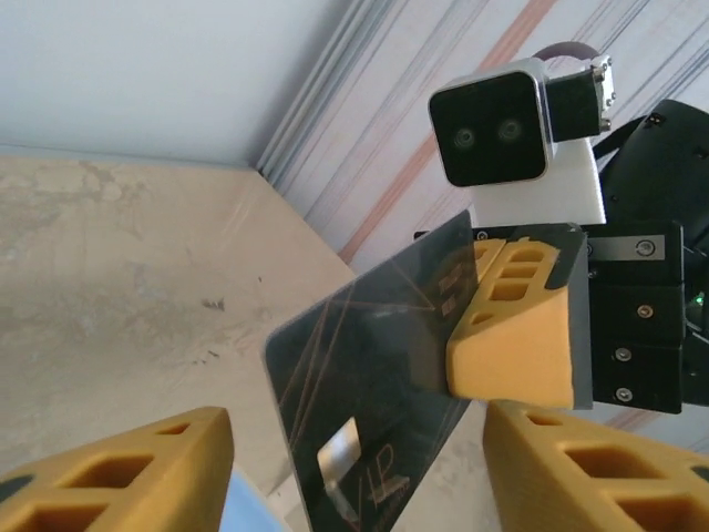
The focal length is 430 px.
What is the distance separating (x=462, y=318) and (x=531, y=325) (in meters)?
0.02

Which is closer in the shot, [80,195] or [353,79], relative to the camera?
[80,195]

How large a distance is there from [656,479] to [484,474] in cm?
57.7

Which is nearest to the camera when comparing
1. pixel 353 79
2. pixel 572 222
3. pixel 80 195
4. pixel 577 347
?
pixel 577 347

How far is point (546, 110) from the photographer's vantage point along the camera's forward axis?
0.16 metres

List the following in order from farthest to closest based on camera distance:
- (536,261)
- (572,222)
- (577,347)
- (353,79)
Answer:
(353,79) → (572,222) → (536,261) → (577,347)

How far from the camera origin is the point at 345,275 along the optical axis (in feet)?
2.46

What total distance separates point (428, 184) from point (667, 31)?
1.263 ft

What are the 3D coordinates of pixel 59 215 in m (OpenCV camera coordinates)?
(-0.319, -0.052, 0.469)

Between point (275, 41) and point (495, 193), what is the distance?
711mm

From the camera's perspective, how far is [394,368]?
0.10 m

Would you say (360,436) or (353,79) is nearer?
(360,436)

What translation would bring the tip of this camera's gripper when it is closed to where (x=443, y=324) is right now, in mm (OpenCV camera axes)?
(24, -18, 19)

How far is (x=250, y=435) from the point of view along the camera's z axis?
406 millimetres

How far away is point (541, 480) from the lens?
2.64 inches

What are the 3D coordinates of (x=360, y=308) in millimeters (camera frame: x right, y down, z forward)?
(2, 9, 86)

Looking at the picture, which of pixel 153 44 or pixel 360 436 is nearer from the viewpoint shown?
pixel 360 436

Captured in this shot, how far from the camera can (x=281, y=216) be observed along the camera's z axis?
77.5cm

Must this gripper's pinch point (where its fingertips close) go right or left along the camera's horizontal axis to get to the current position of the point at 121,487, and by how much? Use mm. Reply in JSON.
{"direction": "left", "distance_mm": 40}

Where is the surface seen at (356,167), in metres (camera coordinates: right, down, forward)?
(0.012, -0.182, 0.828)

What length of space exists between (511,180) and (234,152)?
0.82m

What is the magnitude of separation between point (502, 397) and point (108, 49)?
678 mm

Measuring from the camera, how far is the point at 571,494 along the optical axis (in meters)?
0.06

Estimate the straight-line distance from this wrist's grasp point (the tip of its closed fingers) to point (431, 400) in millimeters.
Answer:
24

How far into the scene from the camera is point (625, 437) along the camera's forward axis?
72mm

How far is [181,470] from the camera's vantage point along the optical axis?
70mm

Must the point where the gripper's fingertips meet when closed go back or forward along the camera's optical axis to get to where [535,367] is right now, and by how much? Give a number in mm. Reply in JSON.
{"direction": "forward", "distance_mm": 20}
